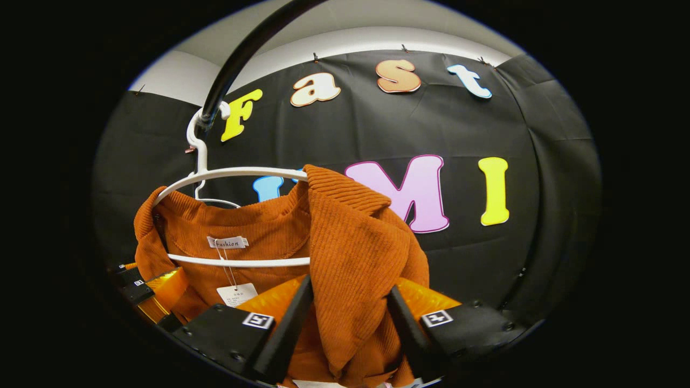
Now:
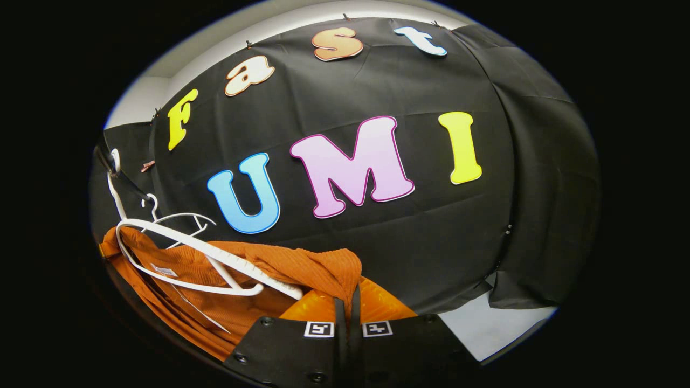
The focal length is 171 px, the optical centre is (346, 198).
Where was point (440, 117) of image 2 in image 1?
[480, 162]
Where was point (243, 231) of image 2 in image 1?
hidden
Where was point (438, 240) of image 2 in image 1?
[458, 276]
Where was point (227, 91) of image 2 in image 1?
[293, 101]
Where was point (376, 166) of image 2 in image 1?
[419, 200]
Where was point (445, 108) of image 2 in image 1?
[485, 152]
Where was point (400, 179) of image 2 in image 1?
[438, 214]
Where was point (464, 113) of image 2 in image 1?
[501, 159]
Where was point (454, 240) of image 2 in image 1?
[472, 278]
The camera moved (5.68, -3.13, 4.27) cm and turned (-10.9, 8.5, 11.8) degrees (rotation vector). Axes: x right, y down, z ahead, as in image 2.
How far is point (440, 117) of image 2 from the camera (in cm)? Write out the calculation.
Same point in image 1: (480, 162)
Lens distortion: too large to triangulate
Depth ≈ 47.2 cm
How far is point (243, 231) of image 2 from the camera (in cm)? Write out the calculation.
Same point in image 1: hidden, so can't triangulate
Depth ≈ 58.7 cm
